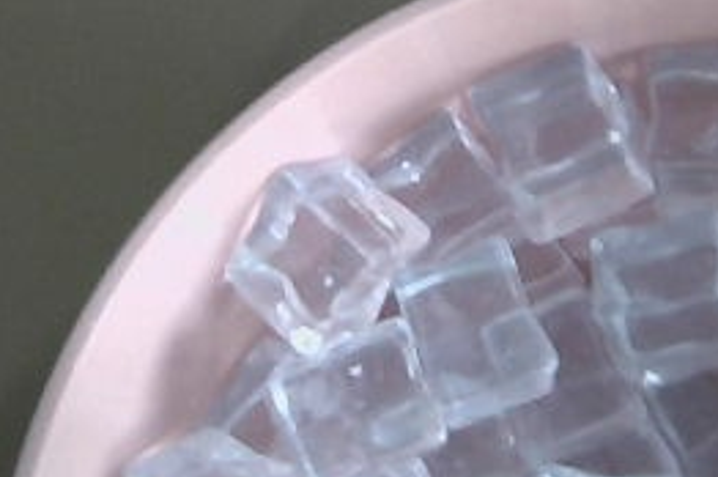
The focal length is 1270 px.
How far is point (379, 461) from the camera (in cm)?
20.5
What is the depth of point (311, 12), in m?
0.287
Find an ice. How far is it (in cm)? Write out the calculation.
Pixel: (324, 245)
Opposite edges: (263, 315), (375, 188)
Span in pixels = sqrt((375 - 263)**2 + (315 - 188)**2) = 169 px
Real span ~ 2.7 cm
Depth = focal length * real span / span in pixels = 1270 * 2.7 / 169 = 20.3 cm
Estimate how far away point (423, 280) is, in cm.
20.6
